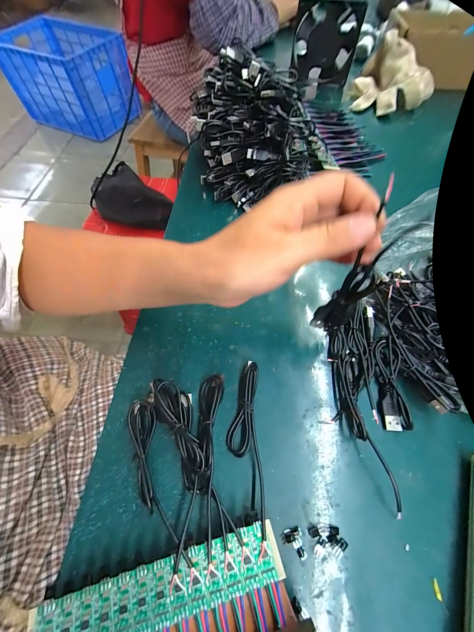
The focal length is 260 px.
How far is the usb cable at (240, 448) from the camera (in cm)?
22.2
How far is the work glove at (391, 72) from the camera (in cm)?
48.7
